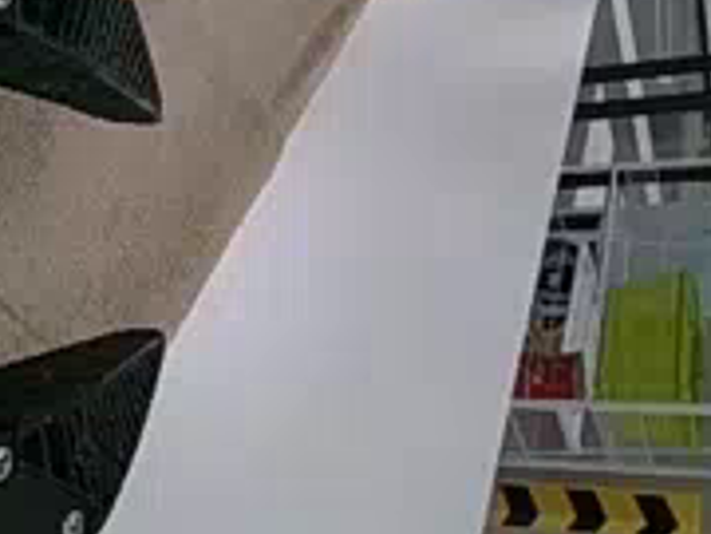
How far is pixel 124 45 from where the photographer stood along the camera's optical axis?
7.24 inches

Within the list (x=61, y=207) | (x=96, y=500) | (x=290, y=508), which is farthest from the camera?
(x=290, y=508)

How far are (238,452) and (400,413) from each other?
0.17 metres

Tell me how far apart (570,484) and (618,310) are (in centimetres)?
66.5

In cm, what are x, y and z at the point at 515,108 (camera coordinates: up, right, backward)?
(14.9, 15.1, -78.9)

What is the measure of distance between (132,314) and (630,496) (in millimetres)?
2179

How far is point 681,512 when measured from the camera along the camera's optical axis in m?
2.19

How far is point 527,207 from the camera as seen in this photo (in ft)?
2.62

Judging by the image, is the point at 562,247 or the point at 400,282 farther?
the point at 562,247

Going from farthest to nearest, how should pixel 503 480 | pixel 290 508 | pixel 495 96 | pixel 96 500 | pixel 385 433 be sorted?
pixel 503 480 → pixel 495 96 → pixel 385 433 → pixel 290 508 → pixel 96 500

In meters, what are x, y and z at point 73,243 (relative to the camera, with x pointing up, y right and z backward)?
(0.008, -0.089, -0.287)

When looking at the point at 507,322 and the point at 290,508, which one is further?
the point at 507,322

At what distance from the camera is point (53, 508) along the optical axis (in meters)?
0.16

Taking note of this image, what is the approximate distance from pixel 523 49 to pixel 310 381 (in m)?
0.49

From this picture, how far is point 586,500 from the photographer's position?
230.1 cm

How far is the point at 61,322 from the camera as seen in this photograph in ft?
0.93

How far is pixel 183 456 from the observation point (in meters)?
0.36

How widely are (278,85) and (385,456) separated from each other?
0.818 ft

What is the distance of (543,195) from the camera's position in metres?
0.86

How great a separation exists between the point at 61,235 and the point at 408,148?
12.86 inches

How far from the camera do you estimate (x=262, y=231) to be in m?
0.42

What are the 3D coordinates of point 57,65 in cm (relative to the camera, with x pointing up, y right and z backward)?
(3.9, -5.7, -17.3)

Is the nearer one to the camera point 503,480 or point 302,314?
point 302,314
